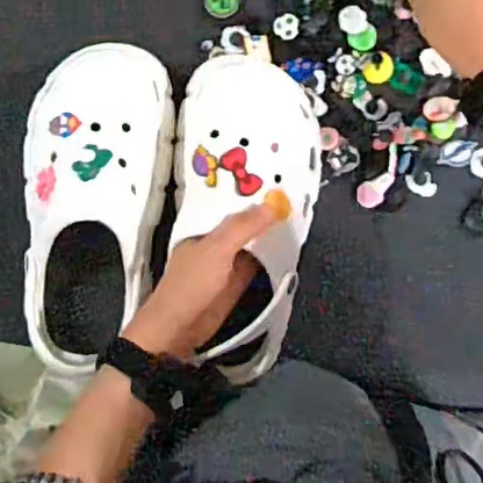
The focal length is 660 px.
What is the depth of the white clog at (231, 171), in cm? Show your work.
Edges: (256, 58), (233, 384)
Physical span ≈ 24.7 cm
Apparent span = √((256 − 233)² + (384 − 58)²) = 327 px
Distance = focal length × physical span ÷ apparent span = 660 × 24.7 ÷ 327 = 49.9 cm
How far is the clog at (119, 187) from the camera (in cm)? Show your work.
Edges: (105, 43), (83, 373)
Physical span ≈ 25.0 cm
Apparent span = √((105 − 83)² + (373 − 43)²) = 331 px
Distance = focal length × physical span ÷ apparent span = 660 × 25.0 ÷ 331 = 49.8 cm
